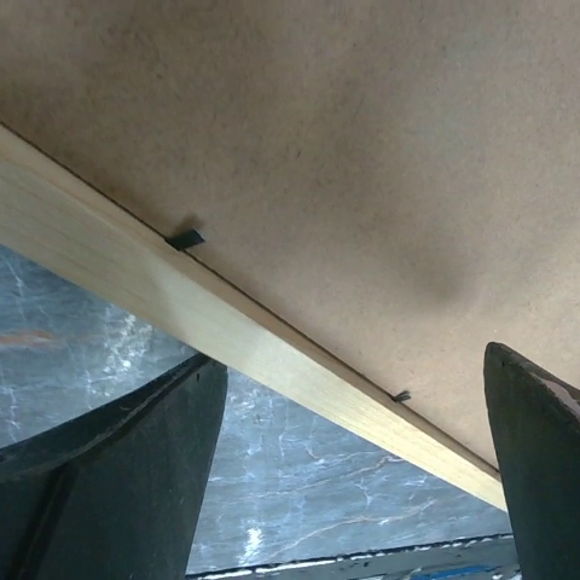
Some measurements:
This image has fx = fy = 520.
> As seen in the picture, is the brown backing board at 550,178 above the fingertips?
Yes.
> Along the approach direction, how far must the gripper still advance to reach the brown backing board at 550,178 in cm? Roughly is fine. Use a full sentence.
The gripper's remaining advance to be level with the brown backing board at 550,178 is 3 centimeters.
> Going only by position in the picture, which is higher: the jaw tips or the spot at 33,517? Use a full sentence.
The jaw tips are higher in the picture.
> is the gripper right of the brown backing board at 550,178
no
